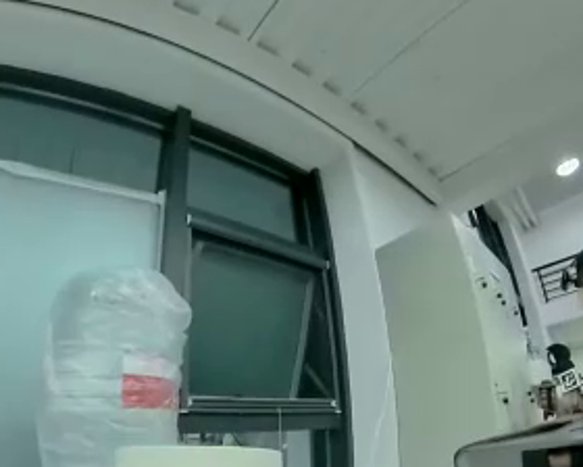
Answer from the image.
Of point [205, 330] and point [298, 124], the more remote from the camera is point [298, 124].
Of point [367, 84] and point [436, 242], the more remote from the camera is point [367, 84].
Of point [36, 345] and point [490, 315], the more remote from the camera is point [490, 315].
